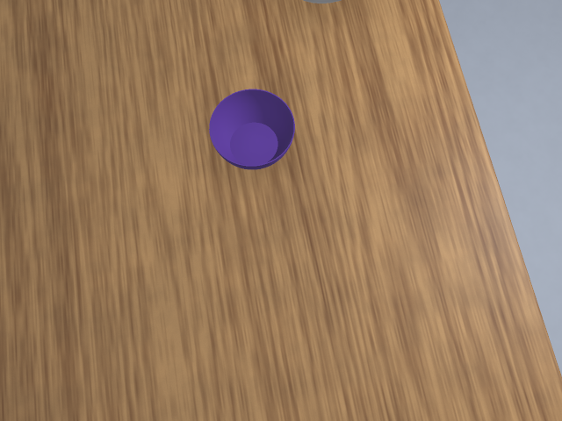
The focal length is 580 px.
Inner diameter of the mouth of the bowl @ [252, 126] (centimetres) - 10.0 cm
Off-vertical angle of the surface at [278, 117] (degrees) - 25°
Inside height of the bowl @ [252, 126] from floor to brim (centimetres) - 4.8 cm
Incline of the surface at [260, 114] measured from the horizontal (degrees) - 59°
